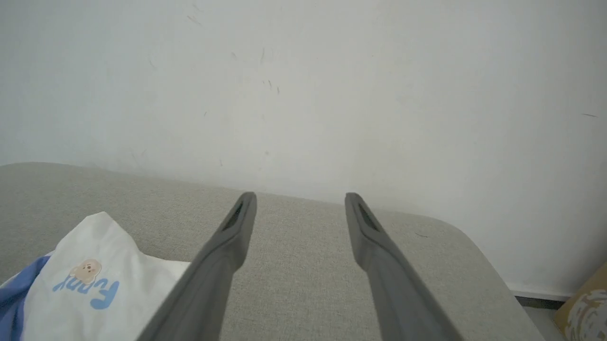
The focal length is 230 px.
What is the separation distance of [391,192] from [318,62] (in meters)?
0.358

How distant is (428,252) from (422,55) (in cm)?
36.0

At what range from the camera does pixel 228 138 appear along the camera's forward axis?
58.7 cm

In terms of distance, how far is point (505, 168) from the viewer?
511 millimetres

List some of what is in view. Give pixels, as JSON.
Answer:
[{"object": "garment", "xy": [90, 283]}]

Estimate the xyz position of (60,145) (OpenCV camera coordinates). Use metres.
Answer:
(-0.748, -0.078, 0.693)

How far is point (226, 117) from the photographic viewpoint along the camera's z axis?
0.562 m

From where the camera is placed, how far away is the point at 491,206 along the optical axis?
0.559 meters

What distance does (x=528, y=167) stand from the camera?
0.501 meters

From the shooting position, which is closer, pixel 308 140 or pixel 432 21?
pixel 432 21

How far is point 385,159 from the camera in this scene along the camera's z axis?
1.795 ft

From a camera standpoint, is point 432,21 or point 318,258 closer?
point 318,258

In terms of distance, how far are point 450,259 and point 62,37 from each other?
0.949 meters

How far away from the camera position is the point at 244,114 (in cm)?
55.1

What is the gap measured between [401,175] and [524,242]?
394 millimetres

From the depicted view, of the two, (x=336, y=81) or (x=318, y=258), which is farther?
(x=336, y=81)

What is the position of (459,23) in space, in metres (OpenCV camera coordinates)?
(0.287, -0.266, 0.406)

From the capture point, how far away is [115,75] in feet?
1.825
